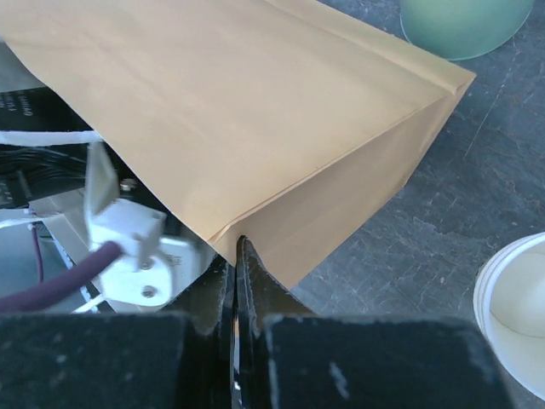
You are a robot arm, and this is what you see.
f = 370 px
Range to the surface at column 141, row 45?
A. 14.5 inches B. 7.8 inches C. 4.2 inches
B
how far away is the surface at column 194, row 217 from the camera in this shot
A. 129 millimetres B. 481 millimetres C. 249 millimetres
A
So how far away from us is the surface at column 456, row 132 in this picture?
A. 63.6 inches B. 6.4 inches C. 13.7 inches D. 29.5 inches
C
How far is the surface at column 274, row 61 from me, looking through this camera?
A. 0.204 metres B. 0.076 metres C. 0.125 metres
A
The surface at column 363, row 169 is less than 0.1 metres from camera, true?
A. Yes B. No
B
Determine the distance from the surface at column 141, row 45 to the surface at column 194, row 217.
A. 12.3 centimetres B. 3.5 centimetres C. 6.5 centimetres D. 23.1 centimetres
A
